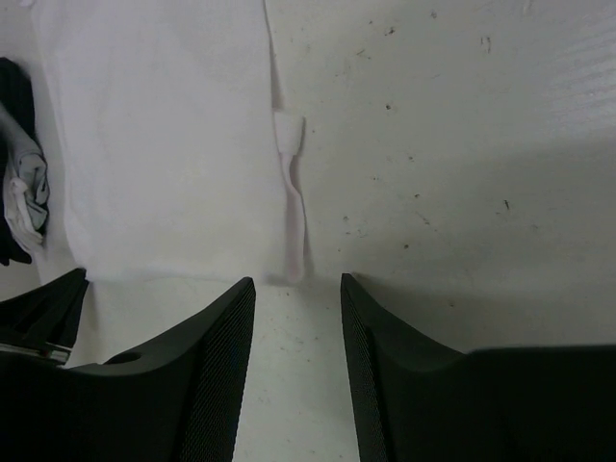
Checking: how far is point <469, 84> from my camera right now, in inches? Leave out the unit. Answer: 4.2
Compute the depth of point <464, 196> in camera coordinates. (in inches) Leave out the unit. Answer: 4.4
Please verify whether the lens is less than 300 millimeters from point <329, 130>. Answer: Yes.
